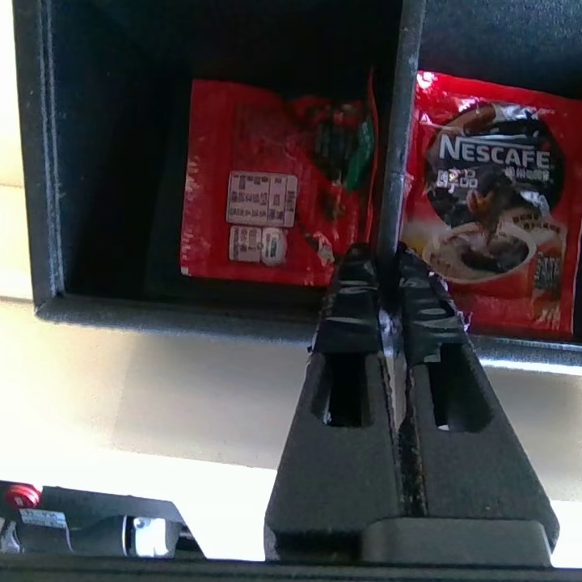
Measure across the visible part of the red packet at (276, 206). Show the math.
Real size ~ 5.8 cm
Edges: (271, 282), (285, 100)
Size in pixels = sqrt((285 - 271)**2 + (282 - 100)**2) = 183 px
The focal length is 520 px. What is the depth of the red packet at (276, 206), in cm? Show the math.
Depth = focal length * real size / size in pixels = 520 * 5.8 / 183 = 16.5 cm
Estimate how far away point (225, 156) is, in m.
0.17
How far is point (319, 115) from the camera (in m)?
0.16
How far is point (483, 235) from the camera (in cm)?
16.1
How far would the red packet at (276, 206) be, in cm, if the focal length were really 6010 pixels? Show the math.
Depth = focal length * real size / size in pixels = 6010 * 5.8 / 183 = 190.5 cm
